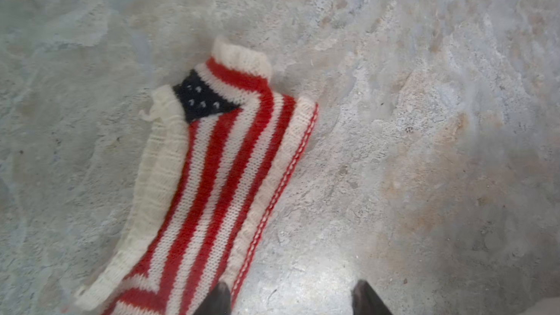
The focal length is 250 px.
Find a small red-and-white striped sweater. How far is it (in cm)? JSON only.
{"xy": [248, 128], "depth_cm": 14.8}
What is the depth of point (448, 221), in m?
0.202
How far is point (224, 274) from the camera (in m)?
0.160
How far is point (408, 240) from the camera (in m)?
0.196
